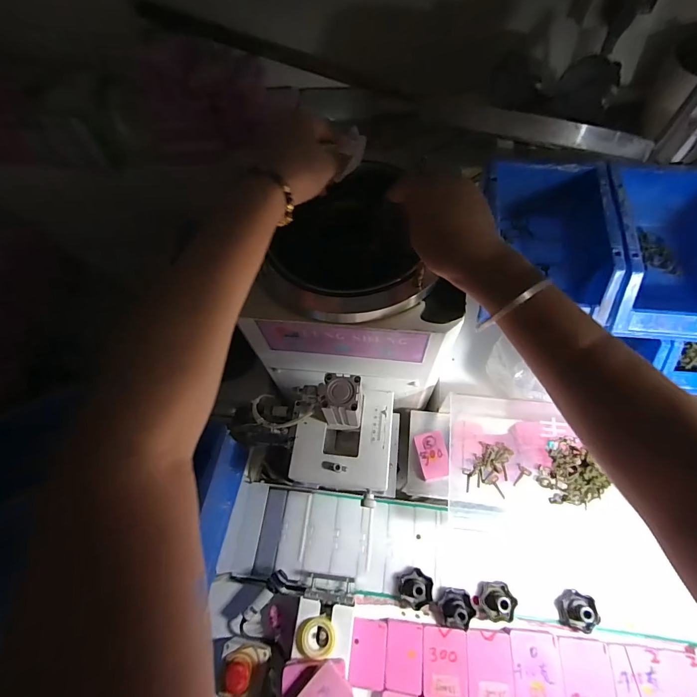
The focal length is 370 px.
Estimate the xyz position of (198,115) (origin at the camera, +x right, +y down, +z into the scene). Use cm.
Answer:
(-23.0, -35.7, 56.9)

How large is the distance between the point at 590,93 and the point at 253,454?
0.638 metres

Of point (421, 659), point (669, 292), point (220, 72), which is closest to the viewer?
point (669, 292)

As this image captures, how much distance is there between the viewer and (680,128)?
1.261ft

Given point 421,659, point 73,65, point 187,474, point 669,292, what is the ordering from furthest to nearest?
1. point 73,65
2. point 421,659
3. point 669,292
4. point 187,474

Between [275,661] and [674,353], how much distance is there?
24.33 inches

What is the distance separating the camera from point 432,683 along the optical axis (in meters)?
0.454

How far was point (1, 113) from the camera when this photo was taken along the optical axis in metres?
0.597

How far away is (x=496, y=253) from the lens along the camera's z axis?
0.287m

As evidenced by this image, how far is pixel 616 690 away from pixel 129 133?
954mm

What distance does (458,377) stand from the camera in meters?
0.650

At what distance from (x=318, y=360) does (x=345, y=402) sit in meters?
0.116

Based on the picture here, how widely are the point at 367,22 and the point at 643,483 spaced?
0.693 meters

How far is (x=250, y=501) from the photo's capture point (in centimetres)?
58.4

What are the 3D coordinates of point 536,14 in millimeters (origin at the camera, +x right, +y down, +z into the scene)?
(250, -444, 494)

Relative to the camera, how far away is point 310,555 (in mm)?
526

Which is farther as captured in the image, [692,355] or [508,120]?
[692,355]

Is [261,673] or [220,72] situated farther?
[220,72]

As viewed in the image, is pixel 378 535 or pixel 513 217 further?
pixel 378 535

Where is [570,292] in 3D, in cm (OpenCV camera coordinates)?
(24.4, -6.2, 40.8)

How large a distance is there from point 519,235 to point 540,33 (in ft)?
1.004

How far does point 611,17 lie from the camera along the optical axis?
44.9cm

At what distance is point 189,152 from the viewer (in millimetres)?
587
